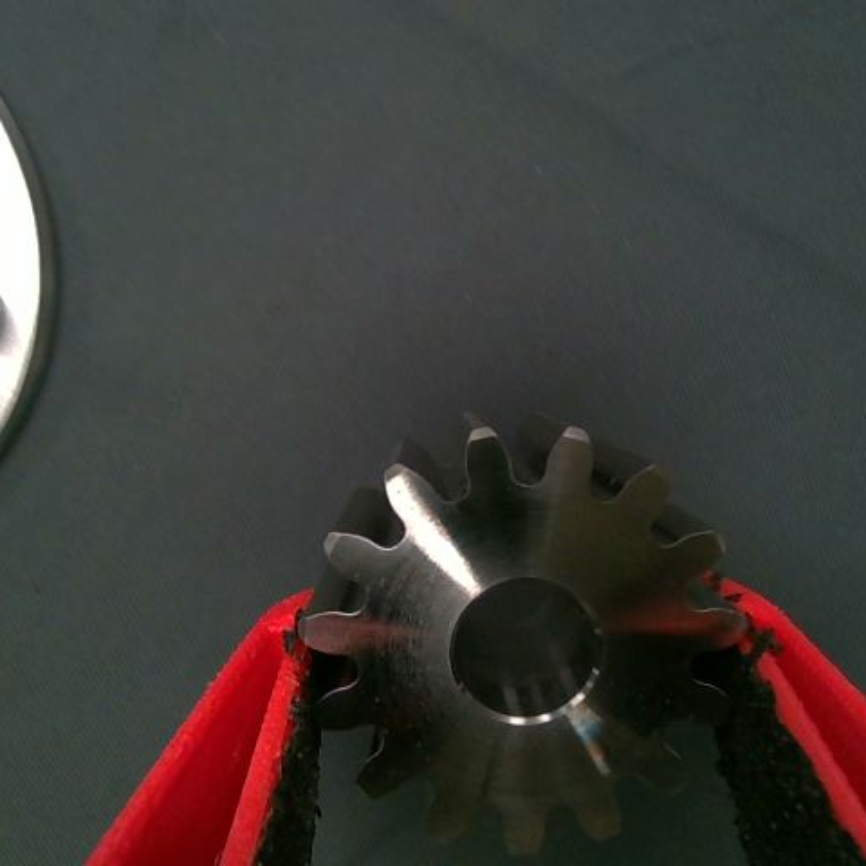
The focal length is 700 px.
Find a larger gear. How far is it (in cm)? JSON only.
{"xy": [527, 641], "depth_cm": 7.6}
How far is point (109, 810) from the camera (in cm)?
15.9
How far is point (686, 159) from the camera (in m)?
0.15
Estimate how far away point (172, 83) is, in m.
0.14
